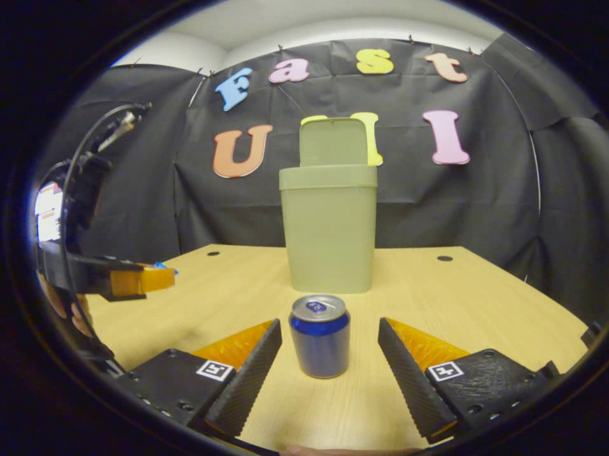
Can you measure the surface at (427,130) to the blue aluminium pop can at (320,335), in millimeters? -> roughly 892 millimeters
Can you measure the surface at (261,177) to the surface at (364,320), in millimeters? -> roughly 788 millimeters
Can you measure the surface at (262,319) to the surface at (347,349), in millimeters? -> roughly 188 millimeters
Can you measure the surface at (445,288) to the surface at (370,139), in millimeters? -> roughly 709 millimeters
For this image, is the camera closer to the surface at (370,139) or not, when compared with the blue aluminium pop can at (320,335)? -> no
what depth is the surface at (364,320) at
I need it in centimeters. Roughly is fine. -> roughly 30 centimeters
